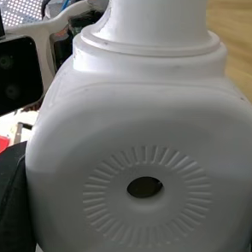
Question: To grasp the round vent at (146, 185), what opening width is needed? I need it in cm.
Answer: 2.9 centimeters.

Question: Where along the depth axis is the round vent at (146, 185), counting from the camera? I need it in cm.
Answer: 7.9 centimeters.

